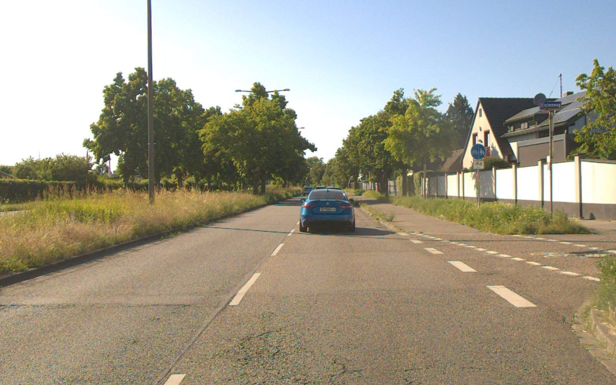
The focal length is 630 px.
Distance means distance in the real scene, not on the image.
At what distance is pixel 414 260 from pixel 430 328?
5668mm

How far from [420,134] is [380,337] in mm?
33478

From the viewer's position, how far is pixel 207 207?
28399 mm

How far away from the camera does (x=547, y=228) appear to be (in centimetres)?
1730

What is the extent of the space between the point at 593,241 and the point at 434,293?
24.5ft

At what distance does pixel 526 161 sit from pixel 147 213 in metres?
19.2

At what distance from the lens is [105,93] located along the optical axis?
240 feet

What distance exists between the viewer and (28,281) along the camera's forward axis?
1029 centimetres

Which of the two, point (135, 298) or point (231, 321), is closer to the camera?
point (231, 321)

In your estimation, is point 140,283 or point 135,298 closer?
point 135,298

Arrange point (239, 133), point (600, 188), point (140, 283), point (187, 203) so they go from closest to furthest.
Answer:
point (140, 283)
point (600, 188)
point (187, 203)
point (239, 133)

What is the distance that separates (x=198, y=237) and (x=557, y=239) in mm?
10142

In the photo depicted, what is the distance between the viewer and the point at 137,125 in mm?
74704

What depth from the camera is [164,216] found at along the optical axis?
69.7 ft

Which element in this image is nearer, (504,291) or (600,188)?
(504,291)

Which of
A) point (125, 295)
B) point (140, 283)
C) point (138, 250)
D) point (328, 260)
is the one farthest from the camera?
point (138, 250)

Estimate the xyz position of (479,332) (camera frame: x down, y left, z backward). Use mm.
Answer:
(1358, -1745, -6370)

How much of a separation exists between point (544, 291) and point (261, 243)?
9868 mm

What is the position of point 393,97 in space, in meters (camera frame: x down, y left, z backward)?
(-7.82, -7.36, -54.08)

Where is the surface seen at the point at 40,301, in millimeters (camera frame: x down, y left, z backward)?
(1364, 3495, -8495)

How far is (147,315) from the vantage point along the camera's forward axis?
24.6 feet

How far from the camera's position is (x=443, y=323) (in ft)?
22.2

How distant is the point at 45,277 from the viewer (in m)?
10.7
